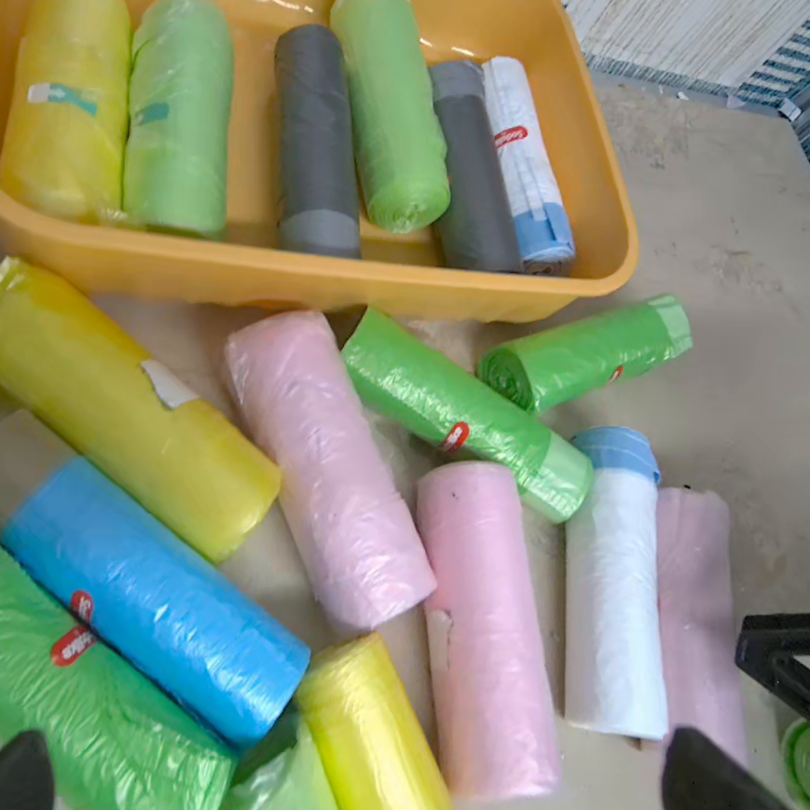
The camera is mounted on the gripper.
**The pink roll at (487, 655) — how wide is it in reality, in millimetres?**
48

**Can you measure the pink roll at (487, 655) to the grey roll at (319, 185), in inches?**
8.7

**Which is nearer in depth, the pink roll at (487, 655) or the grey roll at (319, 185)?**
pink roll

